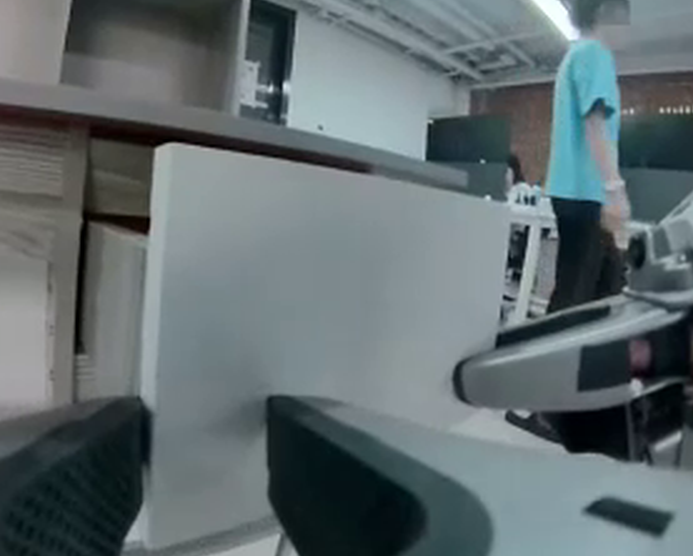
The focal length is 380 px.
From the camera, how far is the spot at (3,43)?
(A) 0.15 m
(B) 0.49 m
(C) 0.27 m
C
Which is farther out, the spot at (246,291) or the spot at (531,11)?
(A) the spot at (246,291)
(B) the spot at (531,11)
B
Find the distance between the spot at (519,113) and the camera.
(A) 6.51 m
(B) 4.21 m
B
